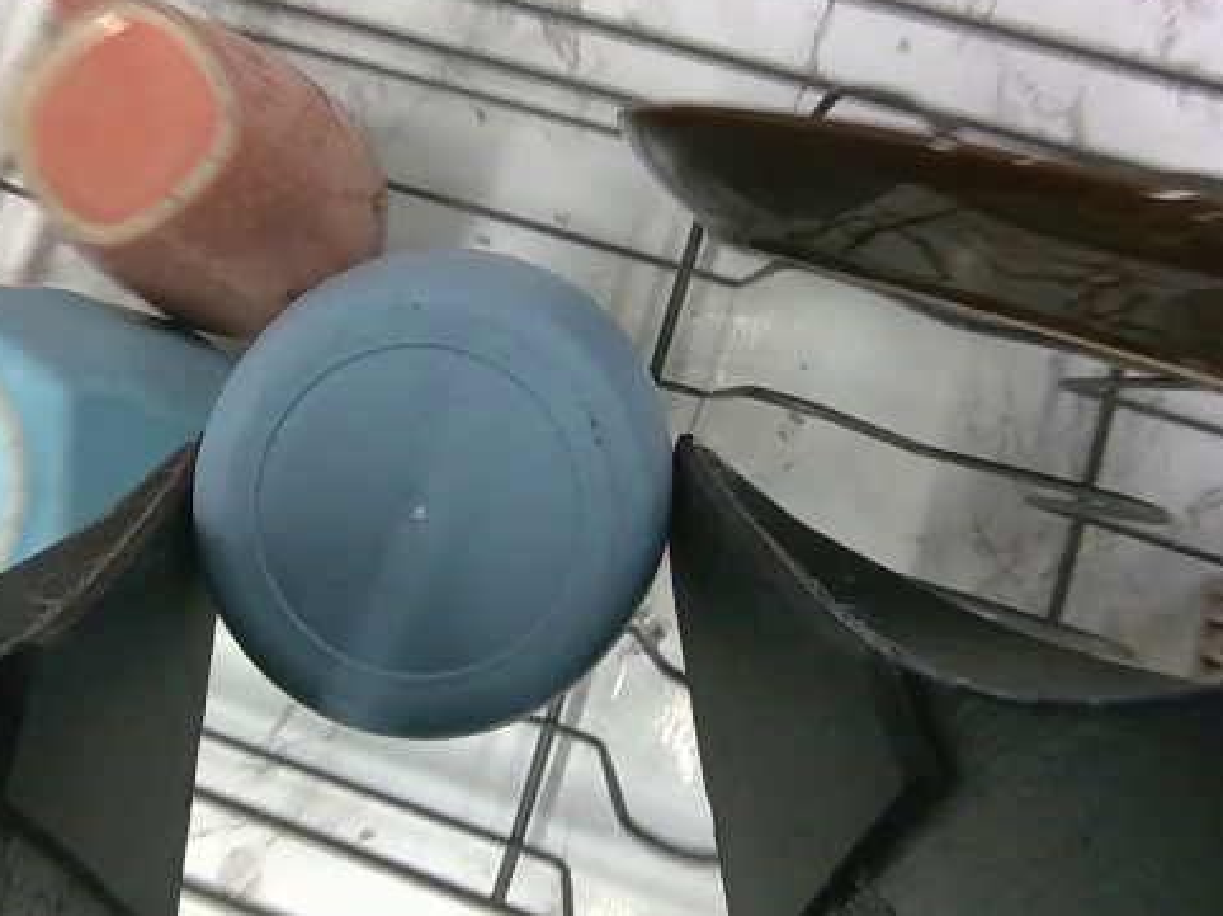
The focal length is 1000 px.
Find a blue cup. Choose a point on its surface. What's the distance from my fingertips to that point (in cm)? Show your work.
Where the fingertips would meet: pixel (452, 470), depth ≈ 14.9 cm
Blue cup: pixel (432, 483), depth ≈ 11.1 cm
Forward = object depth − fingertip depth = 11.1 − 14.9 = -3.8 cm
Right of the fingertips ≈ -0.2 cm
Down from the fingertips ≈ -0.4 cm
Distance = √(forward² + right² + down²) = √((-3.8)² + (-0.2)² + (-0.4)²) = 3.8 cm
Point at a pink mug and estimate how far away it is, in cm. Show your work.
Pixel: (206, 176)
Edges: (120, 280), (258, 47)
Apparent size = √((258 − 120)² + (280 − 47)²) = 271 px
Real size ≈ 5.2 cm
Distance from the camera = focal length × real size / apparent size = 1000 × 5.2 / 271 = 19.2 cm
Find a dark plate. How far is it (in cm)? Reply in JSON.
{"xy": [1148, 267], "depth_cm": 14.0}
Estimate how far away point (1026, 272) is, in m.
0.150
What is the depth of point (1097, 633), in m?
0.257
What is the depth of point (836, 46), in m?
0.284
